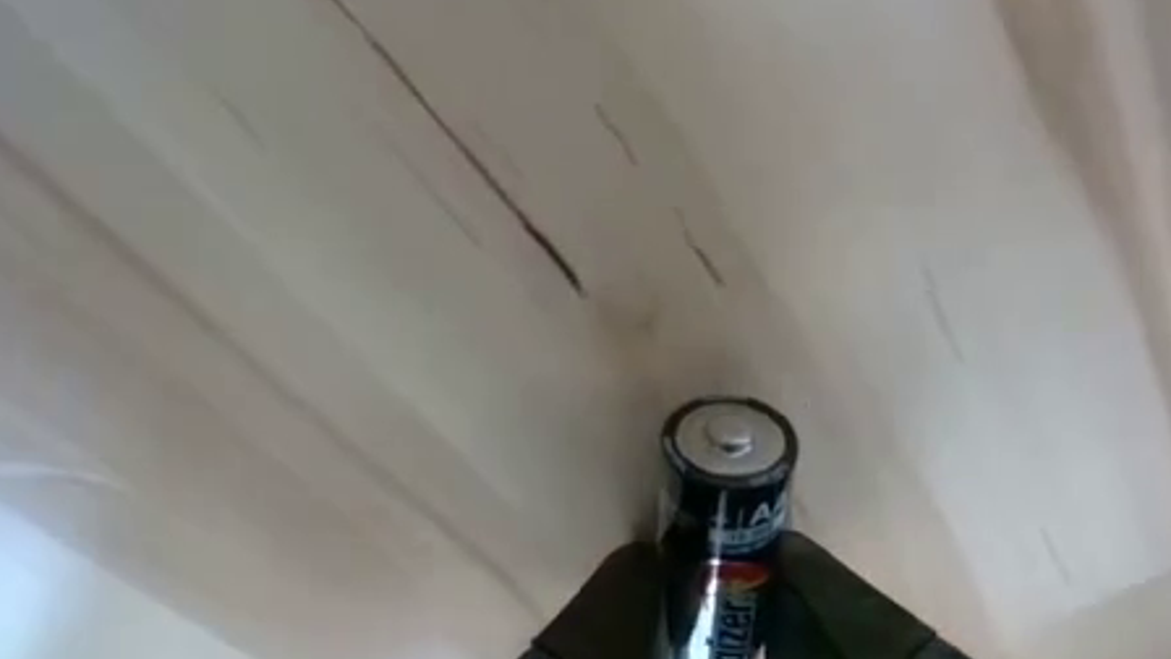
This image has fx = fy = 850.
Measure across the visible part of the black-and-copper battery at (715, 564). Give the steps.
Actual size ≈ 1.2 cm
Edges: (669, 563), (774, 566)
Apparent size = √((774 − 669)² + (566 − 563)²) = 105 px
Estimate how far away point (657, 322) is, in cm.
8.6
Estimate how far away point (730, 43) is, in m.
0.070
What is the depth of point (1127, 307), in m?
0.093
